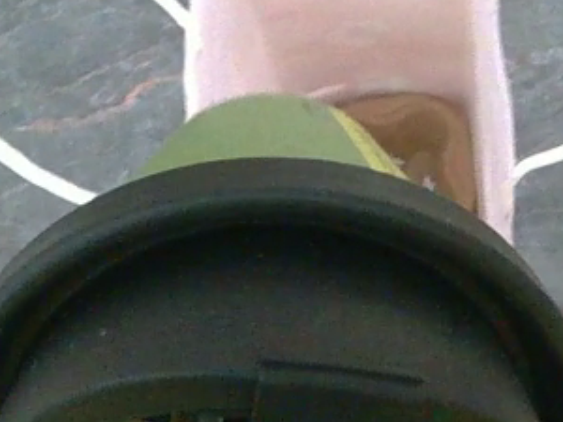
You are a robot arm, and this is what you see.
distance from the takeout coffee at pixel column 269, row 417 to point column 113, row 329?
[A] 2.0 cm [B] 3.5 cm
[A] 2.0 cm
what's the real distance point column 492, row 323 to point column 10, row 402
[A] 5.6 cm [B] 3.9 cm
[A] 5.6 cm
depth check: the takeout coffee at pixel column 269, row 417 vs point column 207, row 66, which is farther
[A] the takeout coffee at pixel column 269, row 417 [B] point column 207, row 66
[B] point column 207, row 66
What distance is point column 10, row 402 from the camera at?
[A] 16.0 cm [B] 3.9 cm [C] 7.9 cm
[C] 7.9 cm
